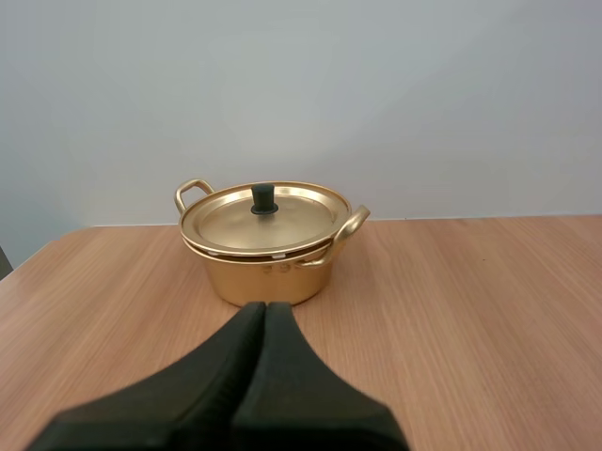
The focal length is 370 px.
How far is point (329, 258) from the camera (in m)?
0.321
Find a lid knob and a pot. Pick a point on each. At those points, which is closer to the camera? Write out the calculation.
Lid knob: pixel (264, 206), depth: about 36.1 cm
Pot: pixel (268, 239), depth: about 31.6 cm
Compare the depths: 31.6 < 36.1
Closer to the camera: pot
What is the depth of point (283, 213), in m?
0.360
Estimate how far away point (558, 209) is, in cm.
49.1
